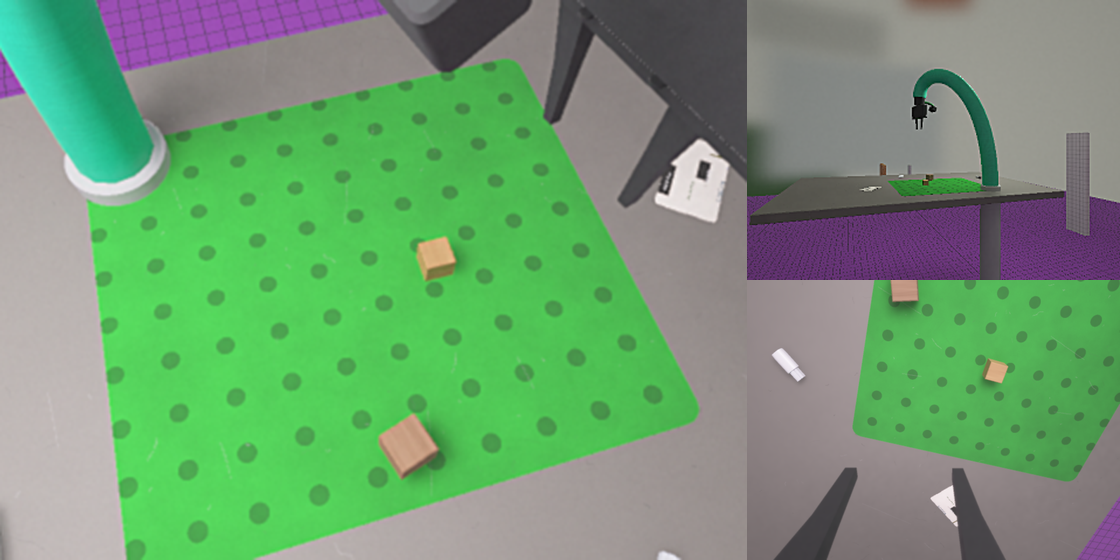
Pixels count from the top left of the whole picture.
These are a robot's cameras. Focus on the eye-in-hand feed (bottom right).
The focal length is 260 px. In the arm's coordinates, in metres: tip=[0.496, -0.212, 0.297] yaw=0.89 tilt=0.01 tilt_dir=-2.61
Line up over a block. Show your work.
Block: at (904, 290)
Going straight down, the gripper lands at: (922, 355)
Gap right in the image ≈ -0.020 m
Gap up in the image ≈ 0.080 m
Image right, in the arm's axes = (cos(yaw), sin(yaw)) = (cos(0.89), sin(0.89)) = (0.629, 0.777)
Image up, in the arm's axes = (-sin(yaw), cos(yaw)) = (-0.777, 0.629)
Move = gap right × image right + gap up × image up = -0.020 × (0.629, 0.777) + 0.080 × (-0.777, 0.629) = (-0.075, 0.035) m
Goal = tip + move = (0.496, -0.212) + (-0.075, 0.035) = (0.421, -0.177) m
Distance to move = √((-0.075)² + 0.035²) = 0.083 m
Lined up before moving (within 0.02 m)? 0.083 ≥ 0.02, so no
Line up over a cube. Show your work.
Cube: at (995, 370)
Going straight down, the gripper lands at: (922, 355)
Gap right in the image ≈ 0.098 m
Gap up in the image ≈ -0.013 m
Image right, in the arm's axes = (cos(yaw), sin(yaw)) = (cos(0.89), sin(0.89)) = (0.629, 0.777)
Image up, in the arm's axes = (-sin(yaw), cos(yaw)) = (-0.777, 0.629)
Move = gap right × image right + gap up × image up = 0.098 × (0.629, 0.777) + (-0.013) × (-0.777, 0.629) = (0.072, 0.068) m
Goal = tip + move = (0.496, -0.212) + (0.072, 0.068) = (0.568, -0.144) m
Distance to move = √(0.072² + 0.068²) = 0.099 m
Lined up before moving (within 0.02 m)? 0.099 ≥ 0.02, so no
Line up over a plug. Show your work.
Plug: at (788, 364)
Going straight down, the gripper lands at: (922, 355)
Gap right in the image ≈ -0.183 m
Gap up in the image ≈ -0.013 m
Image right, in the arm's axes = (cos(yaw), sin(yaw)) = (cos(0.89), sin(0.89)) = (0.629, 0.777)
Image up, in the arm's axes = (-sin(yaw), cos(yaw)) = (-0.777, 0.629)
Move = gap right × image right + gap up × image up = -0.183 × (0.629, 0.777) + (-0.013) × (-0.777, 0.629) = (-0.105, -0.150) m
Goal = tip + move = (0.496, -0.212) + (-0.105, -0.150) = (0.391, -0.362) m
Distance to move = √((-0.105)² + (-0.150)²) = 0.183 m
Lined up before moving (within 0.02 m)? 0.183 ≥ 0.02, so no
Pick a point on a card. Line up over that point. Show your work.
Card: at (946, 503)
Going straight down, the gripper lands at: (922, 355)
Gap right in the image ≈ 0.045 m
Gap up in the image ≈ -0.266 m
Image right, in the arm's axes = (cos(yaw), sin(yaw)) = (cos(0.89), sin(0.89)) = (0.629, 0.777)
Image up, in the arm's axes = (-sin(yaw), cos(yaw)) = (-0.777, 0.629)
Move = gap right × image right + gap up × image up = 0.045 × (0.629, 0.777) + (-0.266) × (-0.777, 0.629) = (0.235, -0.132) m
Goal = tip + move = (0.496, -0.212) + (0.235, -0.132) = (0.731, -0.344) m
Distance to move = √(0.235² + (-0.132)²) = 0.270 m
Lined up before moving (within 0.02 m)? 0.270 ≥ 0.02, so no
